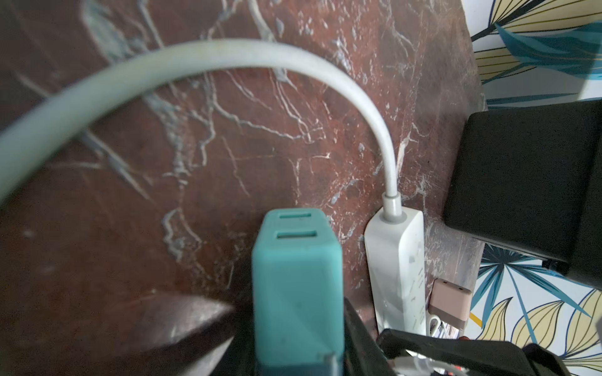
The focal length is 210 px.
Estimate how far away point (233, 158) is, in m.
0.078
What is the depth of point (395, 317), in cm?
16.1
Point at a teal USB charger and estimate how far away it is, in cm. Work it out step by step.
Pixel: (298, 252)
Endpoints: (253, 293), (343, 290)
Size in the image = sqrt((343 - 253)**2 + (293 - 290)**2) = 90 px
Real size ~ 2.5 cm
Depth = focal length * real size / size in the image = 210 * 2.5 / 90 = 5.8 cm
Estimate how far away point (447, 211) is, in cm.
26.5
